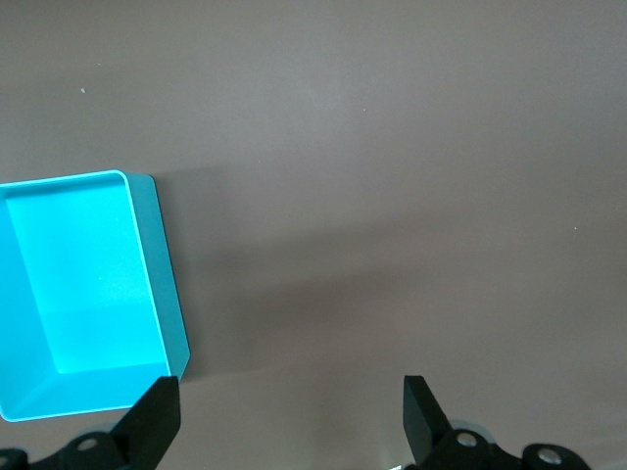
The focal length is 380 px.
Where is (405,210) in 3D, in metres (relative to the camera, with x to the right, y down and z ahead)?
(0.133, -0.044, 0.571)

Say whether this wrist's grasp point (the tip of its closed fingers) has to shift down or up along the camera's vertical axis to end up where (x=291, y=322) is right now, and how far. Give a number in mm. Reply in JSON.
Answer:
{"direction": "down", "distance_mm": 71}

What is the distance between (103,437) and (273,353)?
52.9 cm

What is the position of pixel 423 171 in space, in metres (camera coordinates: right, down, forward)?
(0.158, -0.099, 0.559)

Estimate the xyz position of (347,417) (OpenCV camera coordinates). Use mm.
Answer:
(53, 306, 649)

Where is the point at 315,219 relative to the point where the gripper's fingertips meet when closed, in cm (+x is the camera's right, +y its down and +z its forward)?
(1.0, -9.1, 40.8)

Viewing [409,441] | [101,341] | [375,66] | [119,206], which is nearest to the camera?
[409,441]

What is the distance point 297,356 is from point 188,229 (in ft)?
0.878

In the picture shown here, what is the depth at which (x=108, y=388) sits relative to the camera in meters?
0.562

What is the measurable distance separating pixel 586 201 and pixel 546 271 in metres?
0.121

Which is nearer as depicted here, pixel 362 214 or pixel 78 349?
pixel 362 214

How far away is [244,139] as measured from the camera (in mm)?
545

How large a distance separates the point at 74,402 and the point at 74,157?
353mm

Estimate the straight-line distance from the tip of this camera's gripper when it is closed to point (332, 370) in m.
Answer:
0.491

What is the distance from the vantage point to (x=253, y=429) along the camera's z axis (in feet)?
2.138

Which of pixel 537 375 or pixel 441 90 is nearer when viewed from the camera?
pixel 441 90

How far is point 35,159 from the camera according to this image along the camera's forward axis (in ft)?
1.793

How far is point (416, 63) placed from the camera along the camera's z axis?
526 mm

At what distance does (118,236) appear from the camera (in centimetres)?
57.4

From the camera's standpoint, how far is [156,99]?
0.532 metres

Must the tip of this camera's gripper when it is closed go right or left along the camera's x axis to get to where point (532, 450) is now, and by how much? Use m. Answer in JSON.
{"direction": "right", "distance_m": 0.066}

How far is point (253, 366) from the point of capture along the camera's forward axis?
625mm

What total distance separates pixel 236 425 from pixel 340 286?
1.007 ft

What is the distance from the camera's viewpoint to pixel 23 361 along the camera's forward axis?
0.553 m

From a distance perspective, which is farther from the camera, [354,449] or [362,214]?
[354,449]

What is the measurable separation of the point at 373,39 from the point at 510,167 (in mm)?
272

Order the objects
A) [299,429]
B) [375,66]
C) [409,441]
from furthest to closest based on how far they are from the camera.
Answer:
[299,429] > [375,66] > [409,441]
